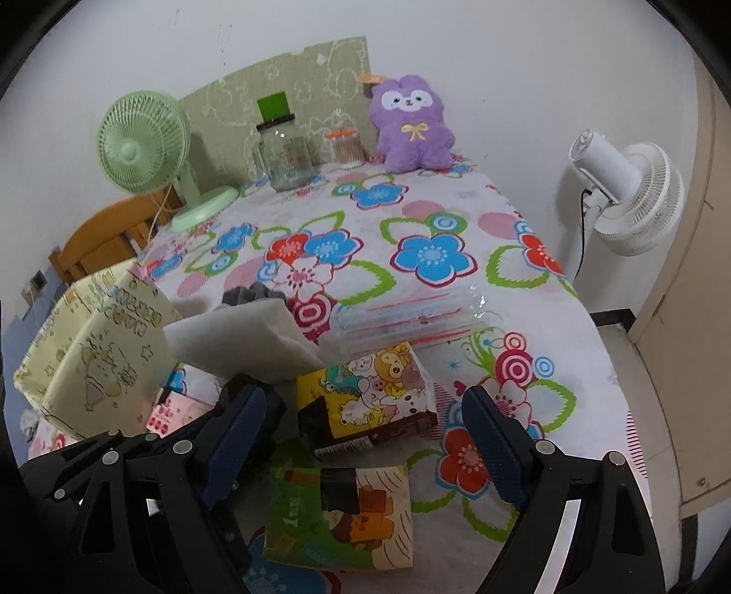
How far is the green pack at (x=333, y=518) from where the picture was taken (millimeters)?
It's about 103 mm away.
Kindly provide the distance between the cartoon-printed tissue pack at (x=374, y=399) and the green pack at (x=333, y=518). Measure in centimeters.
It comes to 6.7 cm.
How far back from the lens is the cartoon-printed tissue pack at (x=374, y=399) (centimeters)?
14.5 cm.
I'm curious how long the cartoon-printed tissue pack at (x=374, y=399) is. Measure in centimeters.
About 7.6 cm, I think.
